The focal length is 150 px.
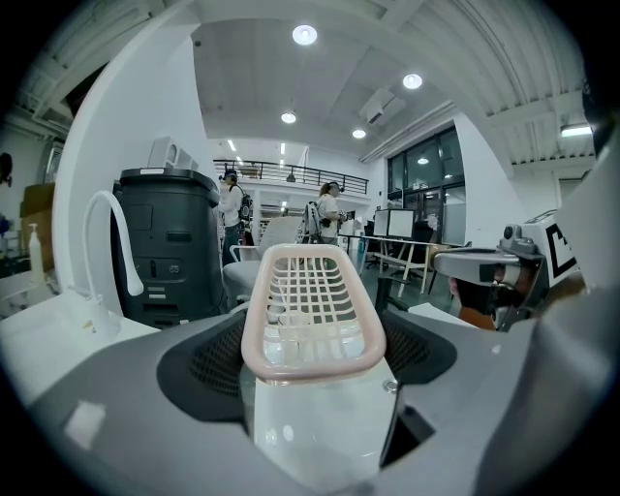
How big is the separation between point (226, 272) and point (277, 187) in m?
5.057

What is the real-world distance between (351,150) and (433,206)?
4328mm

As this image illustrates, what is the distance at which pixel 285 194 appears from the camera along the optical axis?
559.9 centimetres

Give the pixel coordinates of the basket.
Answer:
[312, 308]

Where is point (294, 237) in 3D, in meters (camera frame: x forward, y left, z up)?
(1.158, 0.152, 0.067)

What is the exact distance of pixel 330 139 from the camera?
5433 millimetres

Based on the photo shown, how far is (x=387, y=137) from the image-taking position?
4.457m

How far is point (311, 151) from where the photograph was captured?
5650 mm

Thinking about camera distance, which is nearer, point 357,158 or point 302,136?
point 302,136

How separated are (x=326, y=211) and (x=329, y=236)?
0.309 metres

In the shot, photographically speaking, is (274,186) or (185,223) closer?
(185,223)

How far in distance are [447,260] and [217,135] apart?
7228 millimetres

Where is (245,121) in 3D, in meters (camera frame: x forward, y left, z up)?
(4.141, 2.484, 4.600)

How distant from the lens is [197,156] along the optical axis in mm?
1985

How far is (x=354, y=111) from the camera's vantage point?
3.957 metres

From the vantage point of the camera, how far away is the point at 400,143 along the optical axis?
4227mm

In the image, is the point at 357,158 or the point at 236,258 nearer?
the point at 236,258

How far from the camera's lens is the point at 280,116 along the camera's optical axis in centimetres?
422.3
